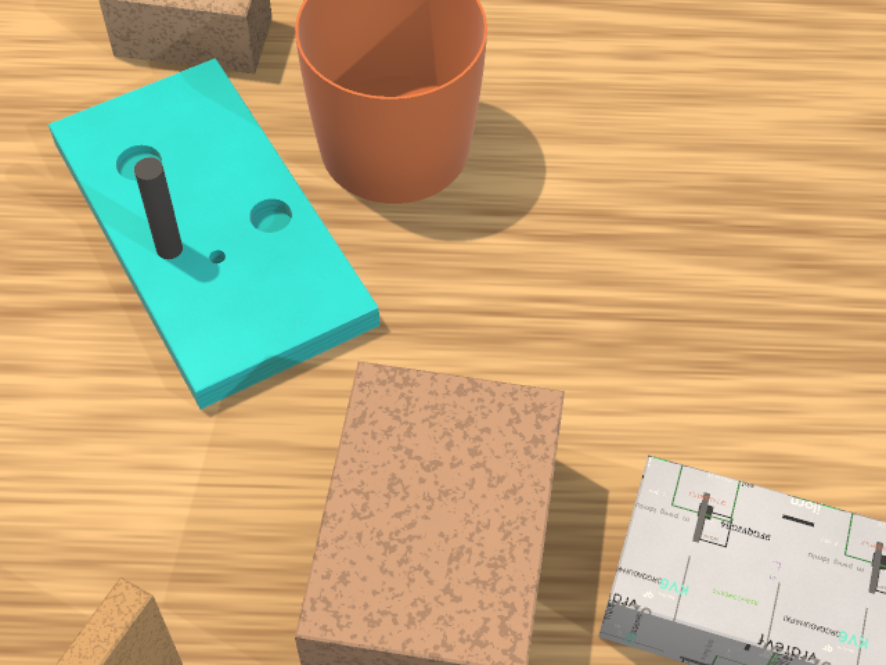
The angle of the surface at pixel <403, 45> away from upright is 5 deg.
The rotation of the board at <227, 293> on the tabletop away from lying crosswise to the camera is 60 deg.
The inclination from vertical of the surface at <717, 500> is 90 deg.
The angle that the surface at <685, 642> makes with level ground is 90 deg.
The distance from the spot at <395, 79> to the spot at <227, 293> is 13 cm.
